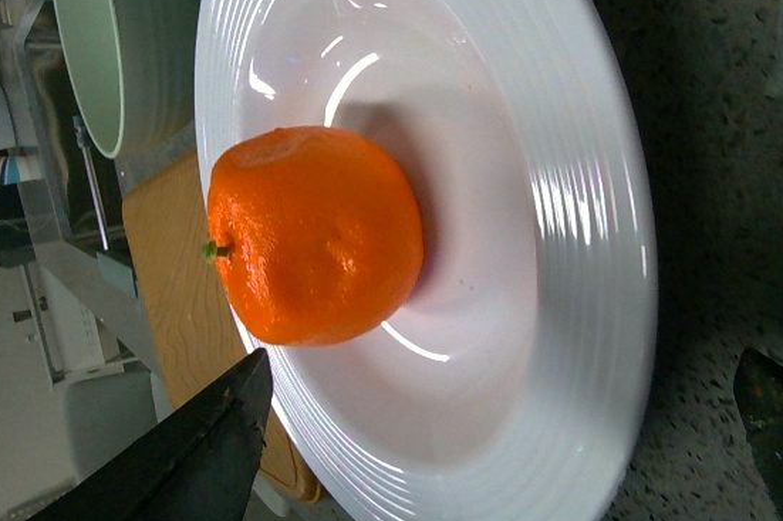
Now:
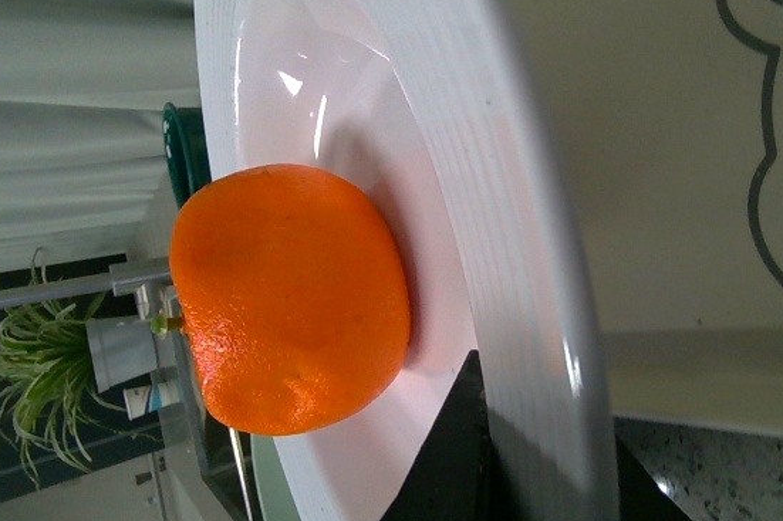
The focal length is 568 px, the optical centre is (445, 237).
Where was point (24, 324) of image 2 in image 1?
out of view
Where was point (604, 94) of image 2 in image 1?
out of view
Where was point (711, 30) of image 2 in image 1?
out of view
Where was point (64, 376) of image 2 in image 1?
out of view
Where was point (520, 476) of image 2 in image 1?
on the gripper
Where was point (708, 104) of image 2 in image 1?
out of view
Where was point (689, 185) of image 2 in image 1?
out of view
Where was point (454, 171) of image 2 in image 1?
moved
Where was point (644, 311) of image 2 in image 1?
out of view
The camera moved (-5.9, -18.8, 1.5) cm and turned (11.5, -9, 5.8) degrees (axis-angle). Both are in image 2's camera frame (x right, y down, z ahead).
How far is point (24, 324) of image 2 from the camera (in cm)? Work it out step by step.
Same point in image 1: out of view, so can't triangulate
Depth by eye ≈ 121.6 cm
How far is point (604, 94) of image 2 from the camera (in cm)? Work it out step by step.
Same point in image 1: out of view, so can't triangulate
Depth by eye ≈ 13.9 cm
